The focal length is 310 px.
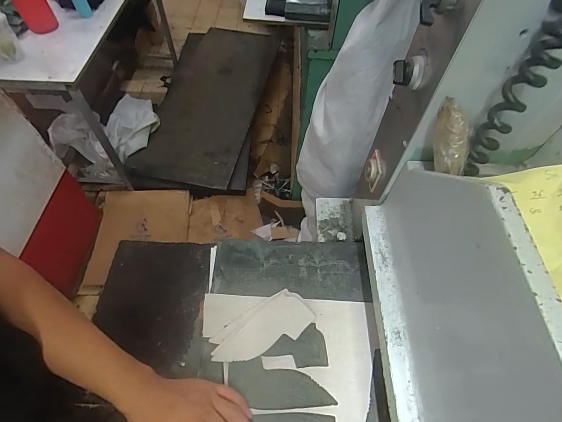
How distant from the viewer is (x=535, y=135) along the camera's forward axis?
1.141ft

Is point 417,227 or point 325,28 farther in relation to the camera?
point 325,28

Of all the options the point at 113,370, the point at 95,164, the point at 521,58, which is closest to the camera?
the point at 521,58

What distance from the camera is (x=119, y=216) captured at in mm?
1741

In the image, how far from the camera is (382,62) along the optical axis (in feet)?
2.25

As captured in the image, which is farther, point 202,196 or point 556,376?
point 202,196

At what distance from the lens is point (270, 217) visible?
175.2 centimetres

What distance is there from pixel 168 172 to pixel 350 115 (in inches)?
51.96

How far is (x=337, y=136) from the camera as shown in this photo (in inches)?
34.44

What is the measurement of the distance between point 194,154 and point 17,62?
0.89 m

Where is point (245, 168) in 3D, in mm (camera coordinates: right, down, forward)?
(-240, -285, 2086)

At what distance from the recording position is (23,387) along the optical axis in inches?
12.29

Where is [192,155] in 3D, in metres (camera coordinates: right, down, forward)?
(-0.550, -0.348, 1.939)

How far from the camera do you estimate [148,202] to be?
1809 millimetres

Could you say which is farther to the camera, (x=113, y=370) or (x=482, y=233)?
(x=482, y=233)

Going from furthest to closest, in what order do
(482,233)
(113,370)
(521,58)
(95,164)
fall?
(95,164) → (482,233) → (113,370) → (521,58)

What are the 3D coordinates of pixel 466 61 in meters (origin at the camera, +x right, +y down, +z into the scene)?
(0.170, -0.137, 0.285)

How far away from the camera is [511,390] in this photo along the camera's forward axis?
399 millimetres

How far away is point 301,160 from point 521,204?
2.869ft

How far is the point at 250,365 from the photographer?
0.43 m

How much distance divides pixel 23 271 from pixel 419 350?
0.53m

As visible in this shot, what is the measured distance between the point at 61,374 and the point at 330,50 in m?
1.01

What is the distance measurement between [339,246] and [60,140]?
2113mm
